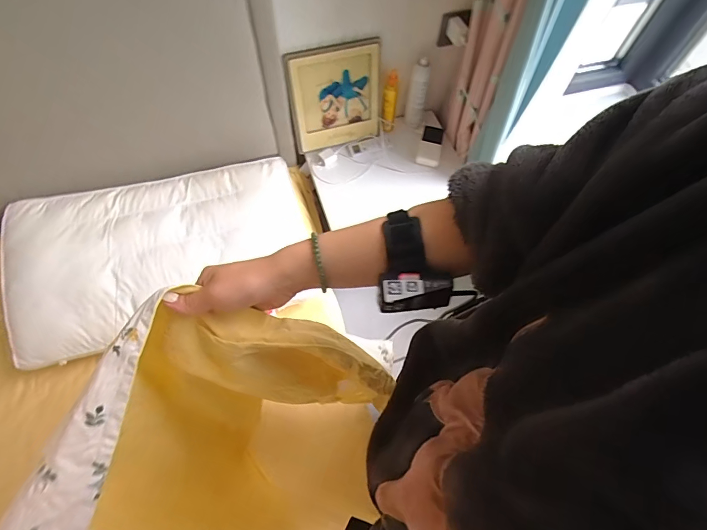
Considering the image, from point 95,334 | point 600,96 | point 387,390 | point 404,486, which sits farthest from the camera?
point 600,96

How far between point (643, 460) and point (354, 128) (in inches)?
44.98

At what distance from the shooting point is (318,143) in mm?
1205

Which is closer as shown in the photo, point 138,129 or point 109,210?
point 109,210

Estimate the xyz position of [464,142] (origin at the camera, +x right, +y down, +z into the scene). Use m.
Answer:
(0.322, -0.354, 1.185)

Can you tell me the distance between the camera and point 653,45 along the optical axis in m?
1.39

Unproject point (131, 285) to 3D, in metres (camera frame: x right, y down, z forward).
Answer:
(-0.500, 0.046, 0.923)

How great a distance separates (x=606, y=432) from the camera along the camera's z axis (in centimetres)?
18.7

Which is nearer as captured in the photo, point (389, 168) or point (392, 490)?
point (392, 490)

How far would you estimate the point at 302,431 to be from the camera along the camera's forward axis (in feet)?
2.97

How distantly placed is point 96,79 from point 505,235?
1.28m

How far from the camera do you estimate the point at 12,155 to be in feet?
4.04

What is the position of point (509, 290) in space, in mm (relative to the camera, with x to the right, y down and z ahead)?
(118, 20, 311)

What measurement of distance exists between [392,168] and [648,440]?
1.10 meters

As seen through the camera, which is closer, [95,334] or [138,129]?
[95,334]

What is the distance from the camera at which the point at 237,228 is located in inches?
38.80

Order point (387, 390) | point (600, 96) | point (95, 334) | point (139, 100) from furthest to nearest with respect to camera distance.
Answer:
point (600, 96)
point (139, 100)
point (95, 334)
point (387, 390)

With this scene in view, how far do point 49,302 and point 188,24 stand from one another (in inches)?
28.22

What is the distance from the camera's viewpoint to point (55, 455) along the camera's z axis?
36.5 cm

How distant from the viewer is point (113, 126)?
4.119ft

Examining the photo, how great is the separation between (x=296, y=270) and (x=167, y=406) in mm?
289

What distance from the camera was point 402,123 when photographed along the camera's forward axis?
125.2cm

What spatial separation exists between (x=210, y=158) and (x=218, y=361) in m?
1.09
